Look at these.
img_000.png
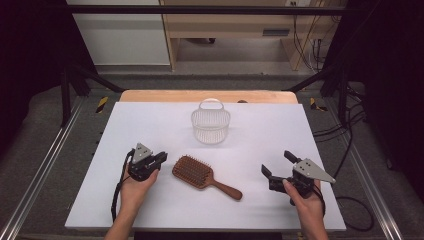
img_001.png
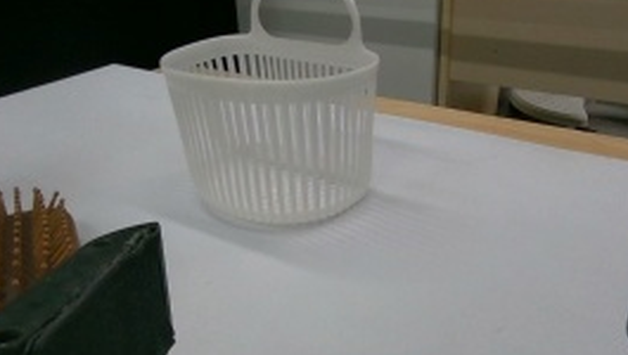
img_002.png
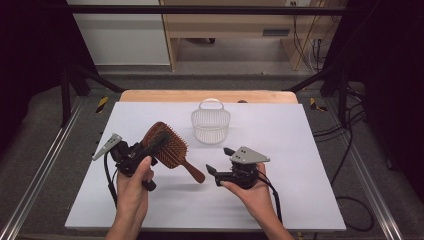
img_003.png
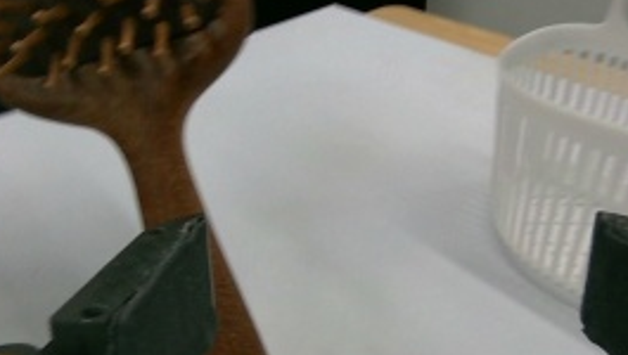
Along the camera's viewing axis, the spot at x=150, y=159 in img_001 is 431mm out.
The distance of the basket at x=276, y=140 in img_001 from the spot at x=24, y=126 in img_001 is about 343mm.
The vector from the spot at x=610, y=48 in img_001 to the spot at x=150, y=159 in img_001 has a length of 1248mm.
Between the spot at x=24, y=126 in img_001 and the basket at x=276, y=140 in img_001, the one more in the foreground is the basket at x=276, y=140 in img_001.
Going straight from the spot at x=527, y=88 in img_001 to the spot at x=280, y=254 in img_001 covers 1327mm.
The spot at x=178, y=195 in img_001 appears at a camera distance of 375mm.
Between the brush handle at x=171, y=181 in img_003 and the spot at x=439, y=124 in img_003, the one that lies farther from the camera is the spot at x=439, y=124 in img_003.
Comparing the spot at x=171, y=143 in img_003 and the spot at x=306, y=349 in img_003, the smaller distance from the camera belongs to the spot at x=171, y=143 in img_003.
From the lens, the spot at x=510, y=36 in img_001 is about 1397mm away.
